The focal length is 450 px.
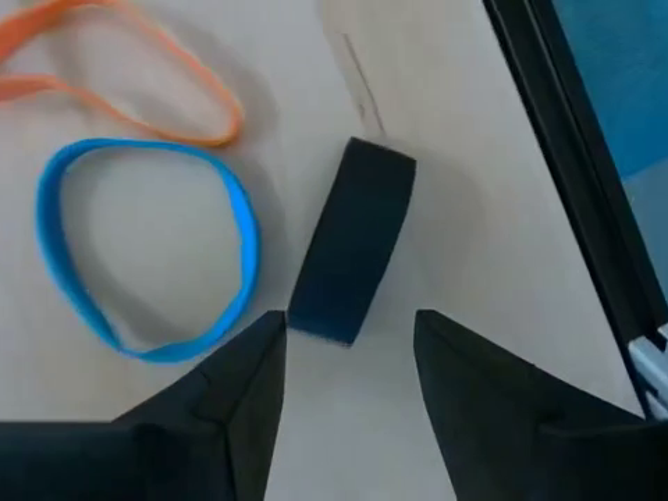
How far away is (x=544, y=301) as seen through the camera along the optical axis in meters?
0.147

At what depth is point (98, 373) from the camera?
4.70 inches

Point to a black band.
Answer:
(352, 240)

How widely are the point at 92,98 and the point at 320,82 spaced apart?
0.063 metres

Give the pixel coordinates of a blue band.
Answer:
[145, 251]

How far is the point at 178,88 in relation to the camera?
0.124 m

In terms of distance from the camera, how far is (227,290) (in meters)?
0.127

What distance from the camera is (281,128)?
0.130 m

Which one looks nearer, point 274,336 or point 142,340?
point 274,336

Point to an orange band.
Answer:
(89, 70)

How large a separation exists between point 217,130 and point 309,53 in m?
0.035

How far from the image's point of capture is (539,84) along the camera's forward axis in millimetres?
147

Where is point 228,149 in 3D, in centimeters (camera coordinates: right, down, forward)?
(-3.0, -2.9, 12.7)

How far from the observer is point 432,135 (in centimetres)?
13.9

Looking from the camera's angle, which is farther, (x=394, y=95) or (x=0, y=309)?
(x=394, y=95)

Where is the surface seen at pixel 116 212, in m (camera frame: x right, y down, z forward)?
(-0.060, -0.010, 0.121)

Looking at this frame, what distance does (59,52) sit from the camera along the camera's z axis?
0.118 m

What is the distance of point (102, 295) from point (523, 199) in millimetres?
129

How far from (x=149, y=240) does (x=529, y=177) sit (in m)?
0.117

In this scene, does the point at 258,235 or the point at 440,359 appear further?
the point at 258,235
